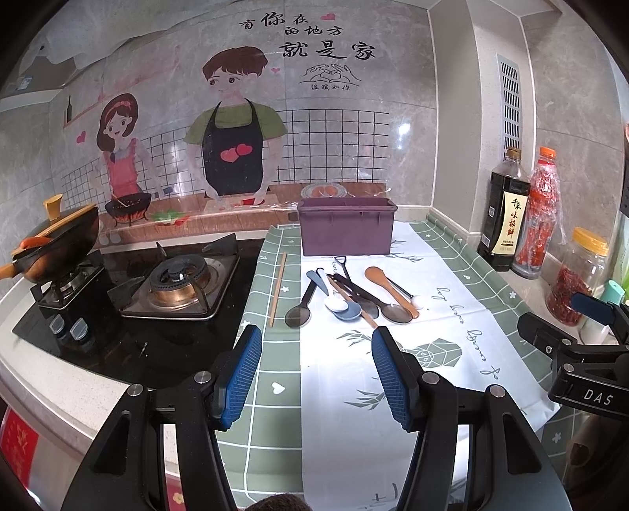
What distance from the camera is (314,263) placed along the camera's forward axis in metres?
0.47

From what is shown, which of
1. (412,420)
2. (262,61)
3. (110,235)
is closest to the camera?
(412,420)

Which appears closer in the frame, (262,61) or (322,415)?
(322,415)

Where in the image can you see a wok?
(59, 244)

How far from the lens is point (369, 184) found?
0.61 meters

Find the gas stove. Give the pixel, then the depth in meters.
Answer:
[177,283], 0.352 meters

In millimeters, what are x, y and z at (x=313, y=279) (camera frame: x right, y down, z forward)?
(-4, 23, 419)

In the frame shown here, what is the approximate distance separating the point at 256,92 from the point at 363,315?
1.823 feet

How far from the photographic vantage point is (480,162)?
0.39 m

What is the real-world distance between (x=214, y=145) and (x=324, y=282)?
17.88 inches

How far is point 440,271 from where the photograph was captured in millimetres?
433

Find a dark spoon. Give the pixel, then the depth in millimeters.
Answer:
[300,313], 345 millimeters

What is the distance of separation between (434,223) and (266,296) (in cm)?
48.3

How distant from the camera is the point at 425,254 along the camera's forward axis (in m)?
0.49

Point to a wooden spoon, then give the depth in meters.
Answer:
[387, 285], 0.395 meters

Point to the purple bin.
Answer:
(346, 228)

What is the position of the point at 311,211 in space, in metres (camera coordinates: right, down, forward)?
(-0.007, -0.101, 0.441)

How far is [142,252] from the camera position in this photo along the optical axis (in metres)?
0.55

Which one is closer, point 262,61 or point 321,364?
point 321,364

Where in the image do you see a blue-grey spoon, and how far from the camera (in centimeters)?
[351,309], 33.7 centimeters

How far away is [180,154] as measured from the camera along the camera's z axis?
53.0 cm

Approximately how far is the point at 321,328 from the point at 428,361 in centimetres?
14.8

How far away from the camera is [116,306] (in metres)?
0.31
